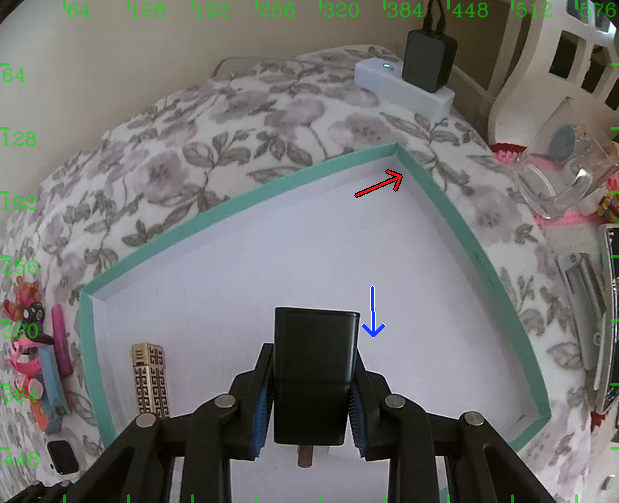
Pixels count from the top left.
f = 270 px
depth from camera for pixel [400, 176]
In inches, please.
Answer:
7.9
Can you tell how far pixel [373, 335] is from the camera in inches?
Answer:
6.1
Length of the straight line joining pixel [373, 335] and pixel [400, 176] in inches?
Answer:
5.0
